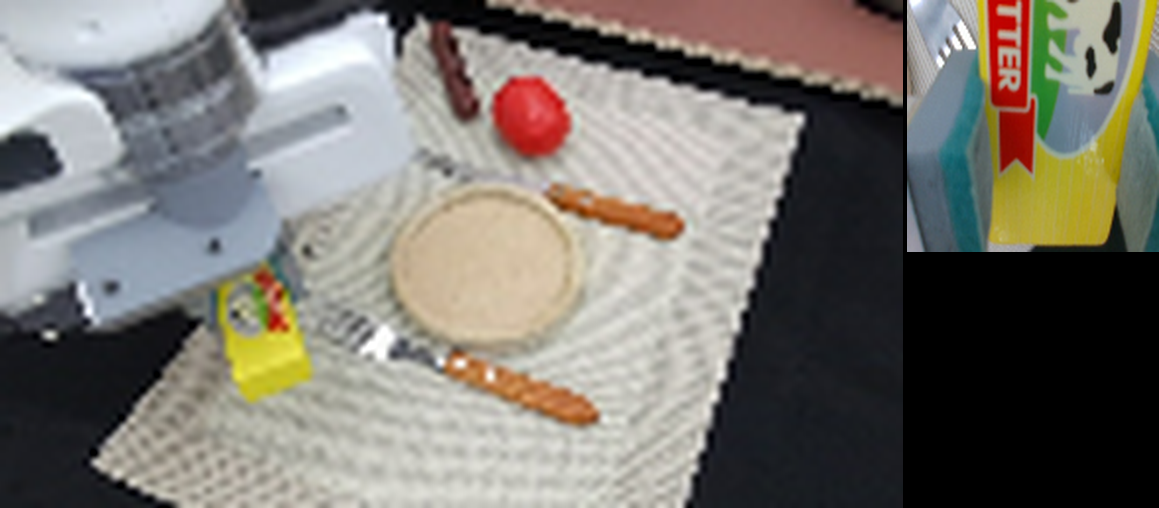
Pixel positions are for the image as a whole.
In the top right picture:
[request] Which has the larger depth value, the point at (982, 16) or the point at (919, 46)?
[reply] point at (919, 46)
[request] The point at (913, 63) — depth, in millimeters? No need to be exact. Leave out the unit.
[reply] 141
[request] What's the distance to the point at (917, 75) from the camera position, in millimeters? No need to be exact. Leave out the unit.
[reply] 142
[request] Please give distance of the point at (982, 16) from the point at (939, 32). In millimeters, please. No need to be exact. Leave out the unit.
[reply] 86
[request] Length of the straight line joining the point at (917, 75) and the point at (919, 46), in millimeters? No need to be exact. Leave out the unit.
[reply] 13
[request] What distance separates the point at (915, 63) from the camera, in millimeters? No need to be exact. Leave out the unit.
[reply] 141
[request] What's the as-the-crow-flies distance from the point at (913, 63) to the point at (949, 48), in millimeters? No need to be exact. Leave out the unit.
[reply] 24
[request] Need depth of the point at (949, 48) from the camera. In millimeters, please. No need to be exact. Leave out the unit.
[reply] 135
